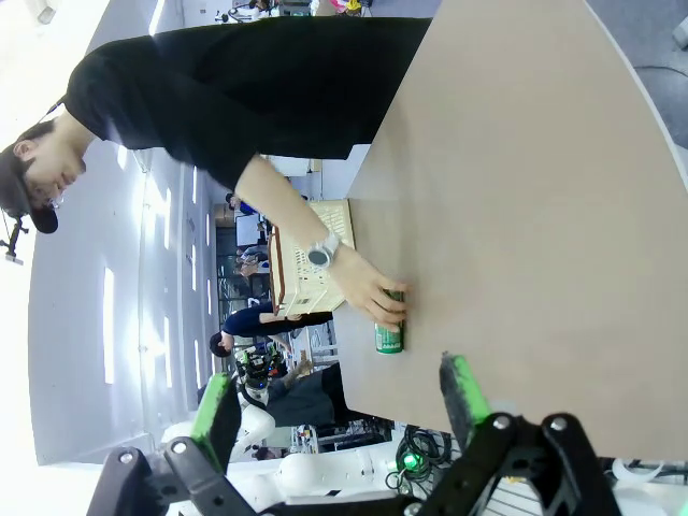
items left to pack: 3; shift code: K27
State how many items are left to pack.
There are 3 items left to pack.

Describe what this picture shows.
A person in a black shirt and cap reaches across a tabletop to hold a green object near a cream basket, with robot gripper fingers in front and other people in the room behind.

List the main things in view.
A table, a green can, a cream basket, a person wearing a watch and cap, a white robot arm, cables and black gripper fingers with green tips.

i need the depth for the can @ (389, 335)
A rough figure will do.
Around 0.7 m.

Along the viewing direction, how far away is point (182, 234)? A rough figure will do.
About 4.6 m from the camera.

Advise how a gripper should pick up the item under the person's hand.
Wait for the hand to clear, then grip its sides gently.

